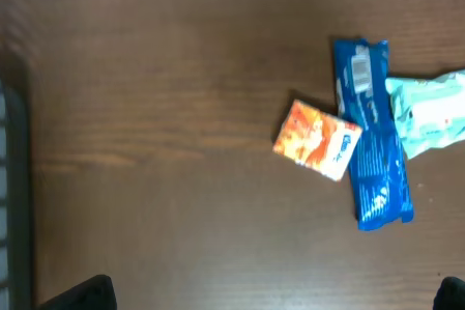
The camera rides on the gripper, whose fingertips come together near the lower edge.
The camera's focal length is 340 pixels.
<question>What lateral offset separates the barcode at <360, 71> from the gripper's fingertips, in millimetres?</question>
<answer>Right: 83 mm</answer>
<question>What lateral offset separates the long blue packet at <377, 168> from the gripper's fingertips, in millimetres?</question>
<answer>Right: 96 mm</answer>
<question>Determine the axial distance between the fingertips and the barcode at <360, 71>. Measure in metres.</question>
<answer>About 0.257 m</answer>
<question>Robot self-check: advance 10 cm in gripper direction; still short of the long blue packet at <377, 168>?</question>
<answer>Yes</answer>
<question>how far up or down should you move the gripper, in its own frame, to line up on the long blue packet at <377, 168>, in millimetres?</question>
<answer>Down: 58 mm</answer>
